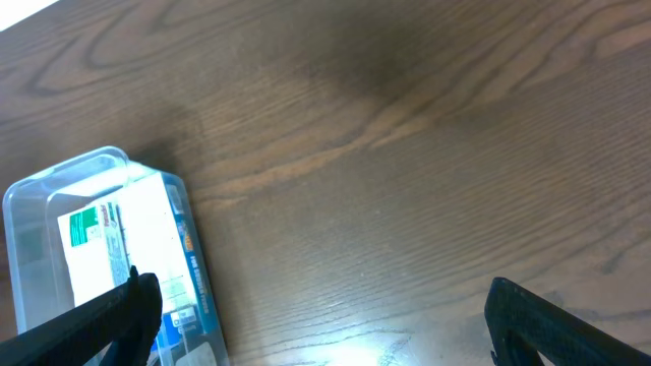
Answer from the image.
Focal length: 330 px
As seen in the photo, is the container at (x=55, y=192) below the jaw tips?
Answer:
no
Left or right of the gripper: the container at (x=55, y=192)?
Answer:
left
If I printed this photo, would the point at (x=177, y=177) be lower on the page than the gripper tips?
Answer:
no
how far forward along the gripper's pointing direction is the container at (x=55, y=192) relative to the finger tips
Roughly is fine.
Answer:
about 214 millimetres
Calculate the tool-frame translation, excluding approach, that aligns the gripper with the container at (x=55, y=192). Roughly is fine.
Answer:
left: 264 millimetres; down: 72 millimetres
